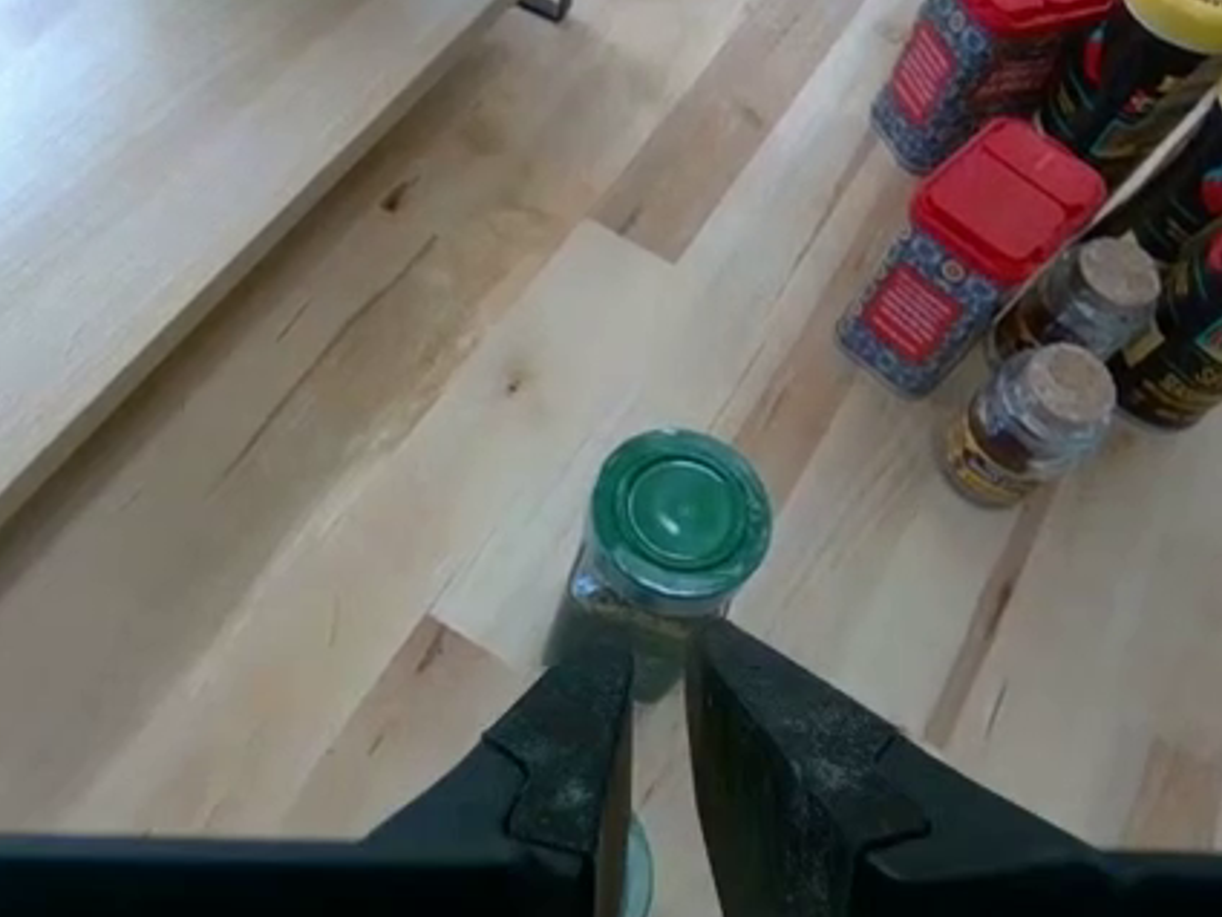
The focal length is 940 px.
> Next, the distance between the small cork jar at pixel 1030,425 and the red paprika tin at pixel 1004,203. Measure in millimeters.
75 millimeters
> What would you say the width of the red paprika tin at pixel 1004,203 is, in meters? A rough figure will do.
0.04 meters
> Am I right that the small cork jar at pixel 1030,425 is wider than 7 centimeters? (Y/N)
N
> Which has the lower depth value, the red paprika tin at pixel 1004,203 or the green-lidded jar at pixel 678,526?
the green-lidded jar
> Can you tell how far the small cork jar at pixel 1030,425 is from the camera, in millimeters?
314 millimeters
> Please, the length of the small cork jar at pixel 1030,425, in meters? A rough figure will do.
0.06 meters
